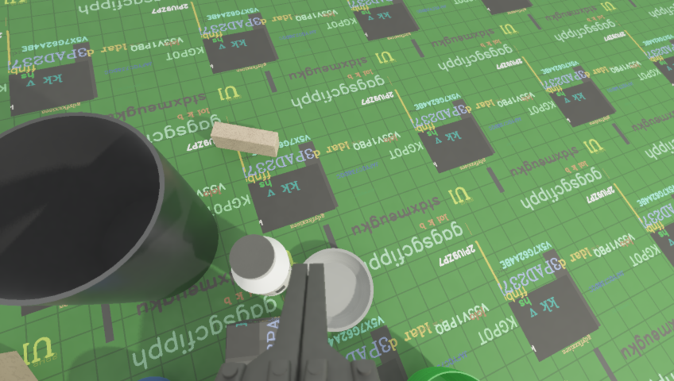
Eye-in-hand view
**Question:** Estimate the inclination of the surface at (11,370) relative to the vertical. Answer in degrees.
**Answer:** 0°

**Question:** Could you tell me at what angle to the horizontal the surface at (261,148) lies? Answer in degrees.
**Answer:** 90°

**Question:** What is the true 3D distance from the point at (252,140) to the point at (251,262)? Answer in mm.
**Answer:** 195 mm

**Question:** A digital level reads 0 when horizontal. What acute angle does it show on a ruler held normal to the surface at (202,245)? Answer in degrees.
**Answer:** 2°

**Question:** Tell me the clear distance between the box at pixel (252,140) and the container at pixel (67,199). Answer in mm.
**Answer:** 69 mm

